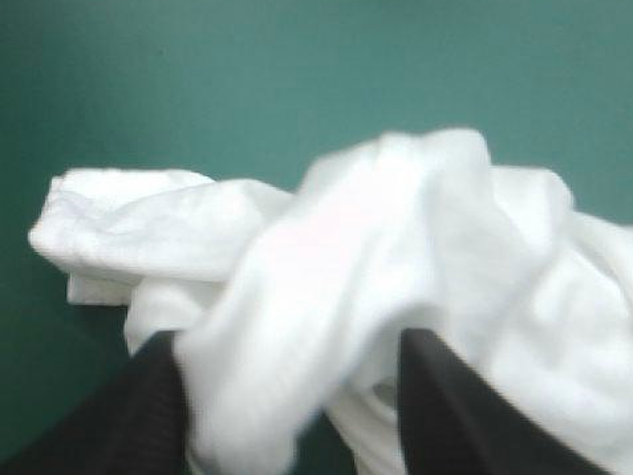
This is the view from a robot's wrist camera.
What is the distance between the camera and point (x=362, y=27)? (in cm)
Roughly 25 centimetres.

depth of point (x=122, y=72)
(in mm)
About 250 millimetres.

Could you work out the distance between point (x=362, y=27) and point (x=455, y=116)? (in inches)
Around 2 inches, point to point.

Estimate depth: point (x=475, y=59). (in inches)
Roughly 10 inches from the viewpoint.

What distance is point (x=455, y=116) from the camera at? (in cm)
About 25 centimetres.

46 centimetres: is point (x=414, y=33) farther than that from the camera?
No.

